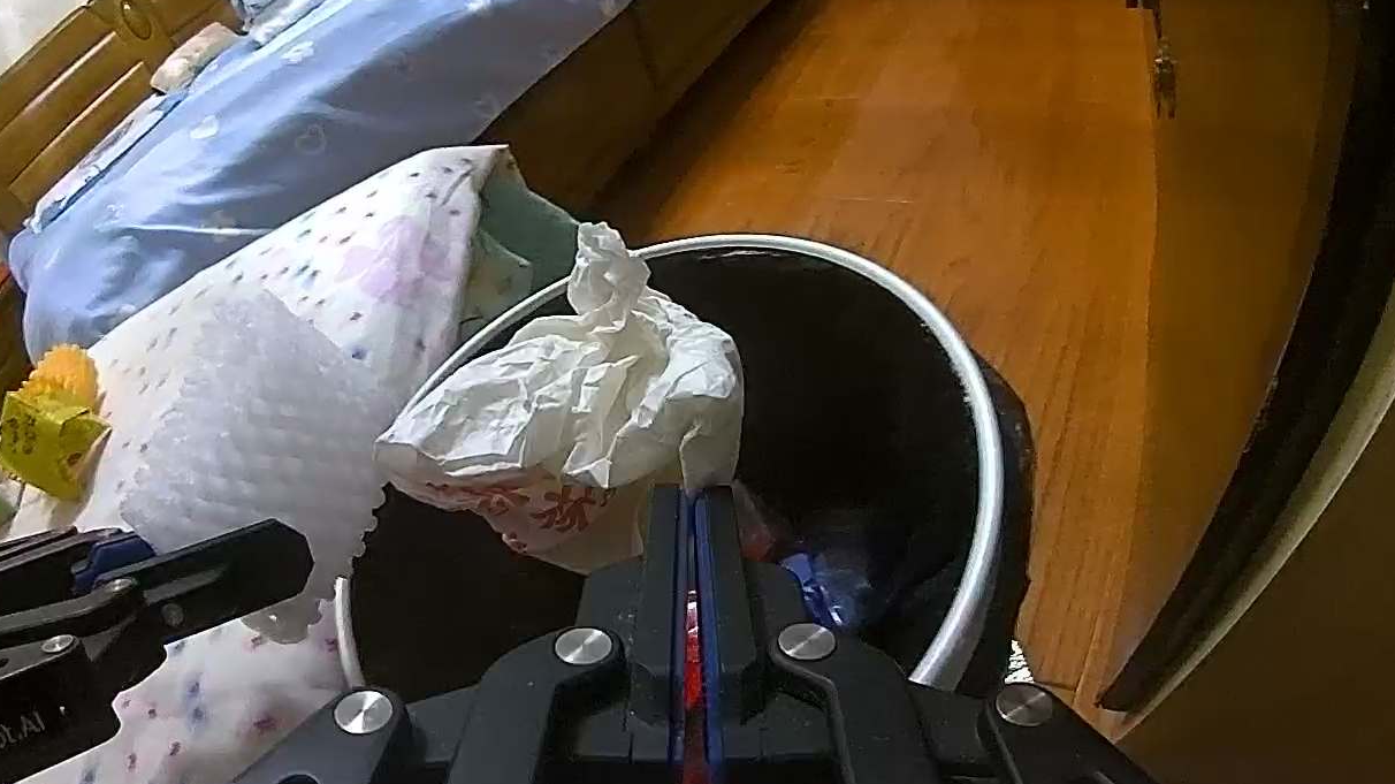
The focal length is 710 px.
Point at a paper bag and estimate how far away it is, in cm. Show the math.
Pixel: (572, 406)
Endpoints: (490, 524), (695, 314)
Size in the image = √((695 − 490)² + (524 − 314)²) = 293 px
Actual size ≈ 5.9 cm
Depth = focal length × actual size / size in the image = 710 × 5.9 / 293 = 14.3 cm
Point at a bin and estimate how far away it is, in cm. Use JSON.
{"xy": [981, 453], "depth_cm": 15.9}
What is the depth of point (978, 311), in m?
0.794
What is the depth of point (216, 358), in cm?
14.7
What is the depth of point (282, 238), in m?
0.390
